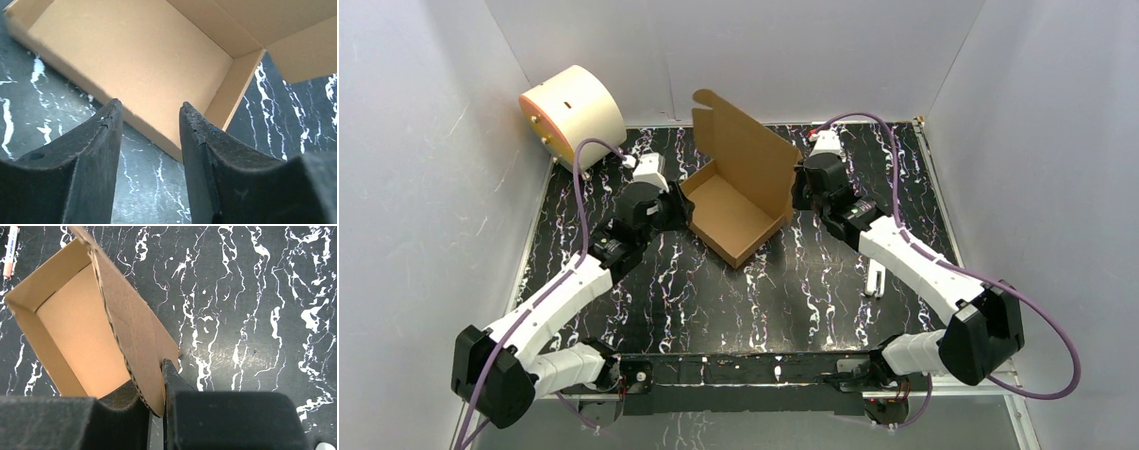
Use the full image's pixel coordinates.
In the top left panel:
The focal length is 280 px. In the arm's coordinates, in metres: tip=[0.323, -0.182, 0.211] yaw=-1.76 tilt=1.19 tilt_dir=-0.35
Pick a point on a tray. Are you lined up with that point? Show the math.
Tray: pixel (143, 40)
Spot straight below the gripper: (91, 131)
Offset right in the picture ≈ 0.060 m
Offset up in the picture ≈ 0.121 m
Picture right, in the arm's axes = (cos(yaw), sin(yaw)) = (cos(-1.76), sin(-1.76)) = (-0.188, -0.982)
Picture up, in the arm's axes = (-sin(yaw), cos(yaw)) = (0.982, -0.188)
Move = offset right · picture right + offset up · picture up = 0.060 · (-0.188, -0.982) + 0.121 · (0.982, -0.188) = (0.108, -0.082) m
Goal = tip + move = (0.323, -0.182) + (0.108, -0.082) = (0.431, -0.264) m
Length of the move = √(0.108² + (-0.082)²) = 0.136 m
Lined up (within 0.02 m)? 0.136 ≥ 0.02, so no
